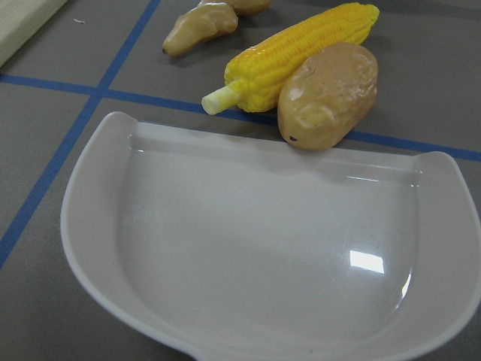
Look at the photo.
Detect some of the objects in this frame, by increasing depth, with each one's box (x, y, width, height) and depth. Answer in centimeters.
1. white plastic tray: [62, 113, 419, 248], 21.7 cm
2. brown potato: [277, 43, 101, 107], 22.6 cm
3. yellow corn cob: [201, 2, 178, 113], 24.7 cm
4. brown ginger root: [162, 2, 76, 54], 31.4 cm
5. light wooden board: [0, 0, 67, 66], 31.6 cm

